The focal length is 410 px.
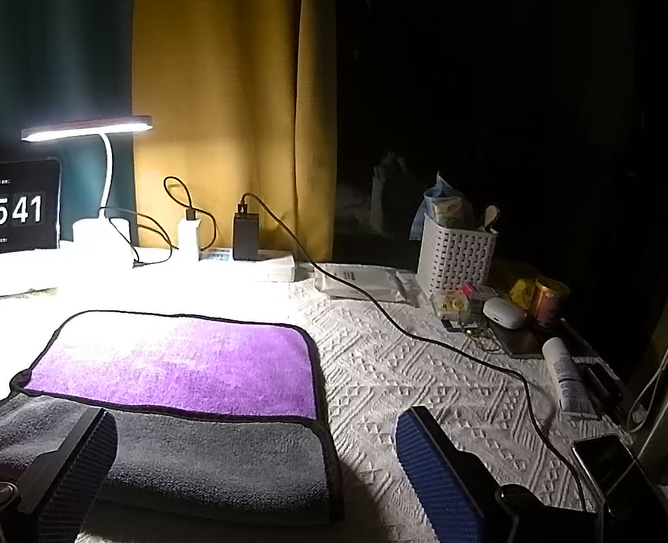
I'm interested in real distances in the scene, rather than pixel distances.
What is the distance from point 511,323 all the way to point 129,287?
1.766 ft

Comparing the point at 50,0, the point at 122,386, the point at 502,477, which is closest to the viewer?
the point at 502,477

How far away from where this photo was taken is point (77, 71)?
495 millimetres

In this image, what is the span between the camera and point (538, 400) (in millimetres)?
404

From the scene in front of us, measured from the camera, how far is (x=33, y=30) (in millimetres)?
460

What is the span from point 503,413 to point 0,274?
639 mm

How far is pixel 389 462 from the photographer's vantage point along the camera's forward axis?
0.308 meters

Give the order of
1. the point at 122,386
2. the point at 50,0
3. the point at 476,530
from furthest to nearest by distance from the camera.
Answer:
the point at 50,0
the point at 122,386
the point at 476,530

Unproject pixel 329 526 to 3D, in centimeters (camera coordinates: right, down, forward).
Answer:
(0.4, 17.5, 24.3)

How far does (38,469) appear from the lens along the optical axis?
0.209ft

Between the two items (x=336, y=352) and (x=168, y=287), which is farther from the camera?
(x=168, y=287)

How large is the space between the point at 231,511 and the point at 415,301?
437 millimetres

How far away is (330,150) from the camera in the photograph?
2.012ft

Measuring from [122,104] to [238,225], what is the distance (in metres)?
0.282

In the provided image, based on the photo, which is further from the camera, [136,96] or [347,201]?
[347,201]

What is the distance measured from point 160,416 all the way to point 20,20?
69.4 cm

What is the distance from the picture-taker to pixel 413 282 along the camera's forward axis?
0.674 meters

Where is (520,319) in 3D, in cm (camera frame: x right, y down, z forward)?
(26.5, 6.2, 52.8)

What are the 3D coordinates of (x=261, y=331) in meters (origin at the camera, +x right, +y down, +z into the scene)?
(-0.085, 0.070, 0.470)

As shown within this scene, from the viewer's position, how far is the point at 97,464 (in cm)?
8.2

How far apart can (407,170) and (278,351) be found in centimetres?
38.7

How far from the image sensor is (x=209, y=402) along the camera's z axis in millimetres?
336

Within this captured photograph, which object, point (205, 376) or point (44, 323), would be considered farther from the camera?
point (44, 323)
